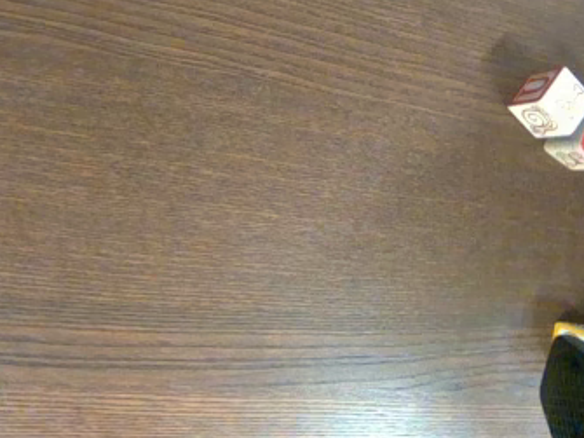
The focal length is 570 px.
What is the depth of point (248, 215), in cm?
31.4
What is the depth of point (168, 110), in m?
0.302
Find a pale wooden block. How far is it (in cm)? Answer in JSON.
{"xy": [553, 100], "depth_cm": 33.7}
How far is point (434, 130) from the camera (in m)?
0.348
